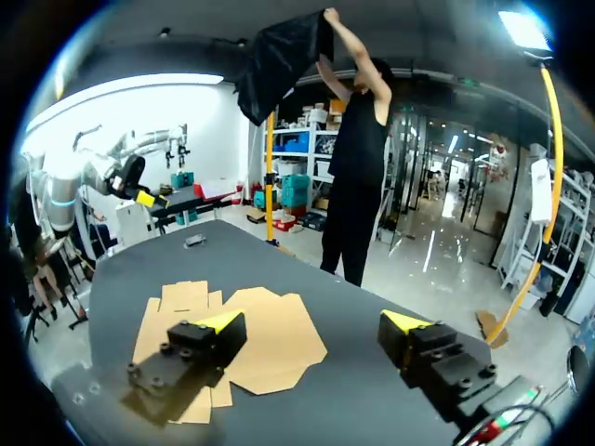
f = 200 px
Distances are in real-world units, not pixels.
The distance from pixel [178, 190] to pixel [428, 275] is 2.86 m.
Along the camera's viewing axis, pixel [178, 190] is 1.64 m out.
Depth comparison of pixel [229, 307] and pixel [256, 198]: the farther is pixel [256, 198].
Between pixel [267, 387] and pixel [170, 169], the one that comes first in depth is pixel [267, 387].
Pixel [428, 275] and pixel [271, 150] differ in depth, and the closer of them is pixel [271, 150].
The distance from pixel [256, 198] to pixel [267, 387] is 2.97 m.
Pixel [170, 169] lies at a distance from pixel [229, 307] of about 3.16 m.
